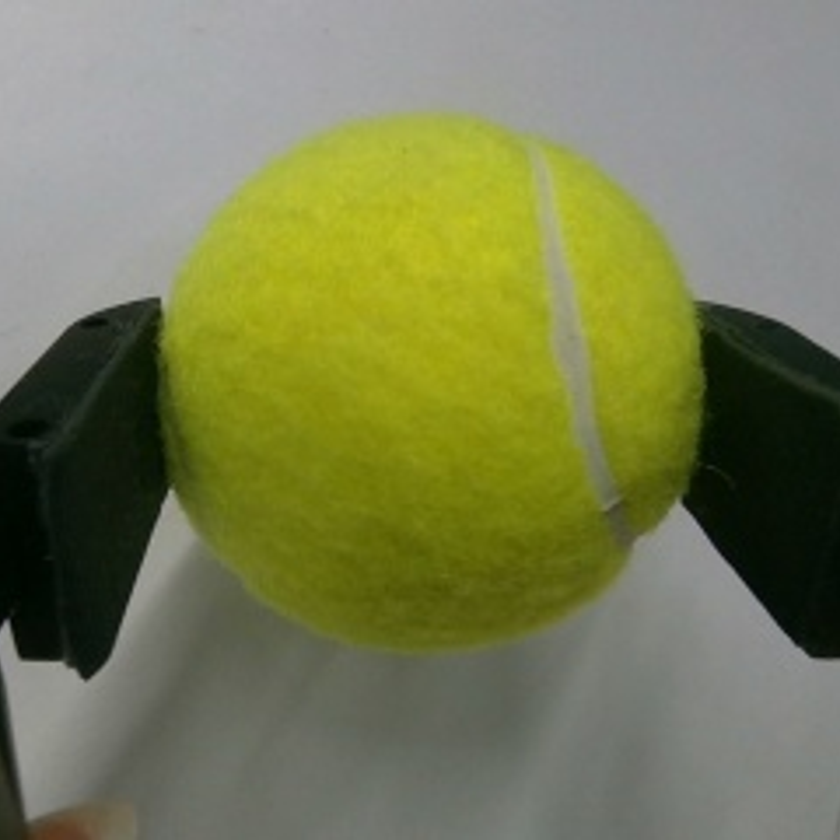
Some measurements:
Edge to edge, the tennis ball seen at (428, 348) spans 66 mm.
